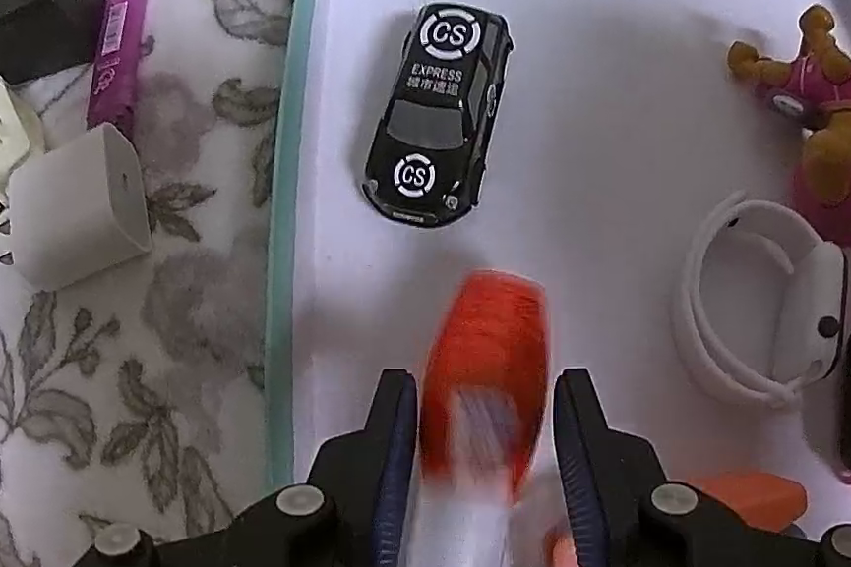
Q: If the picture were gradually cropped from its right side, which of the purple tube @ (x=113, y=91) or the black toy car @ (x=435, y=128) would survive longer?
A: The purple tube
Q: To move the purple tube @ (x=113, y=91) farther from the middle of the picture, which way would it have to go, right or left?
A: Left
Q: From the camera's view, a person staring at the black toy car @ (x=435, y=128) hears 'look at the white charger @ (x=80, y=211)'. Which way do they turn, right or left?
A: Left
